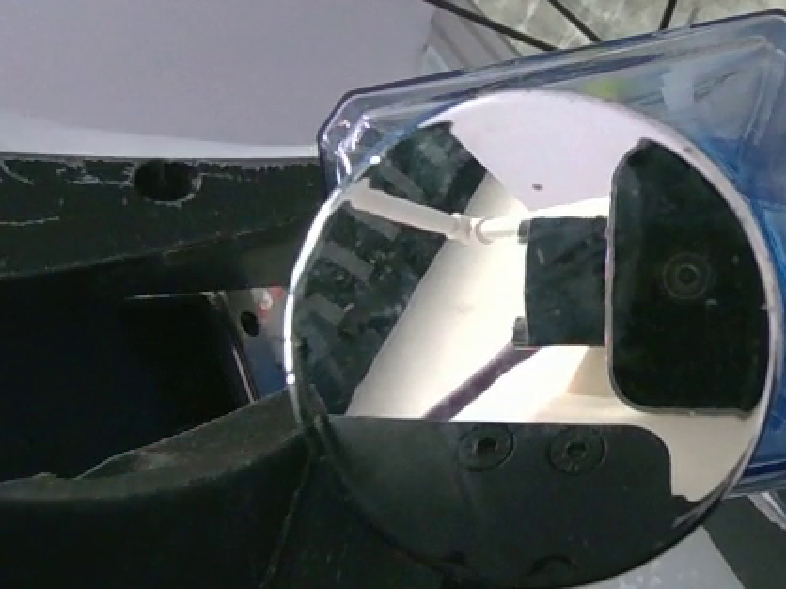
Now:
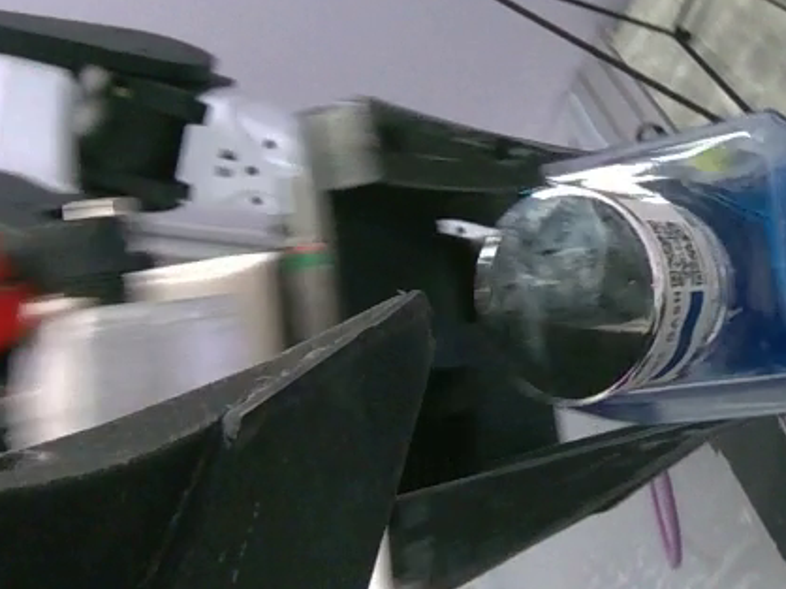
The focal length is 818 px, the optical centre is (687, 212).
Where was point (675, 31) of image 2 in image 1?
out of view
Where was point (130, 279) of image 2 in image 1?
moved
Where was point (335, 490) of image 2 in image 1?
on the gripper
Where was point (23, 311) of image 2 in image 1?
out of view
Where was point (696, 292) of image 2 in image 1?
moved
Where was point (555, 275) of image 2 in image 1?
moved
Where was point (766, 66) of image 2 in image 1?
out of view
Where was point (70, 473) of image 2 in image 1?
on the gripper
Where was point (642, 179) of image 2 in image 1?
moved
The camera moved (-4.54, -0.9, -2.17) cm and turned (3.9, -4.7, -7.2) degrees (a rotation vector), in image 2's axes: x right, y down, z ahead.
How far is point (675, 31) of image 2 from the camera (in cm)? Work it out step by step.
Match in image 1: out of view, so can't triangulate
Depth ≈ 68.2 cm
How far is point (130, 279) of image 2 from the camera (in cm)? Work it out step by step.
Match in image 1: it moved, so can't triangulate
Depth ≈ 12.2 cm
